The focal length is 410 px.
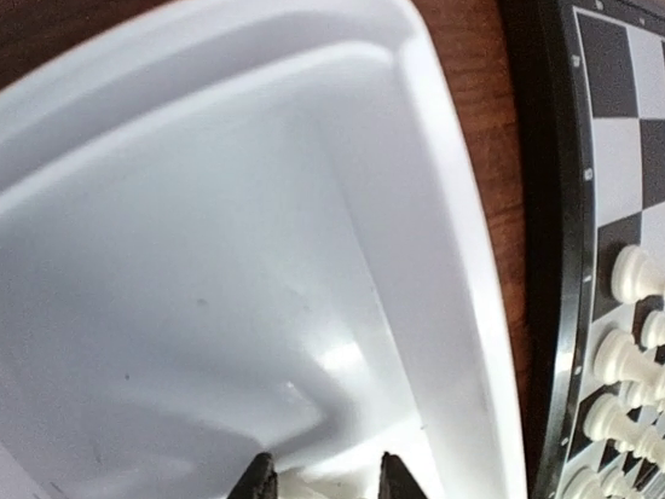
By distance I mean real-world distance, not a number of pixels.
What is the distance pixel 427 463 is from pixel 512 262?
67mm

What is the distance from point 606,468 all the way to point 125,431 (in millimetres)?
206

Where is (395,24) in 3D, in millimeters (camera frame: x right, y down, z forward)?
(8, -27, 44)

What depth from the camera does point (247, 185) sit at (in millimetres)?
78

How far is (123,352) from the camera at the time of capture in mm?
75

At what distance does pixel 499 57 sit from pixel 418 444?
114 millimetres

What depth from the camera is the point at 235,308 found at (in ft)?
0.269

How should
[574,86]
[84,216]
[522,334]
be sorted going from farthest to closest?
1. [522,334]
2. [574,86]
3. [84,216]

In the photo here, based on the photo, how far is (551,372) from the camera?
11.3cm

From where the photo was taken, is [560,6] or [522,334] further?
[522,334]

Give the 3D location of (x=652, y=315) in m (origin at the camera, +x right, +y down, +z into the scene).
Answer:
(0.128, 0.025, 0.127)

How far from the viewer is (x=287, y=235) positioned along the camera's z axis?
8.3 centimetres

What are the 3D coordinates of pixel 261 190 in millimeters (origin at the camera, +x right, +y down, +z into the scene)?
(-14, -12, 80)

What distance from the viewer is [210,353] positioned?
8.2cm

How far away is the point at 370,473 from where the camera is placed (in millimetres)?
105

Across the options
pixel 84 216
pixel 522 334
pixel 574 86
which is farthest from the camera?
pixel 522 334

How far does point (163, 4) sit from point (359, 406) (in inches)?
4.08

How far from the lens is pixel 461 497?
0.348 feet

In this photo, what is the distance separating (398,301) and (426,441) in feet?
0.183

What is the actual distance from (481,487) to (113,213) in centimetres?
10.4

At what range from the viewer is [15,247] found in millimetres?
63

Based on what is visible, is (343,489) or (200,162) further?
(343,489)
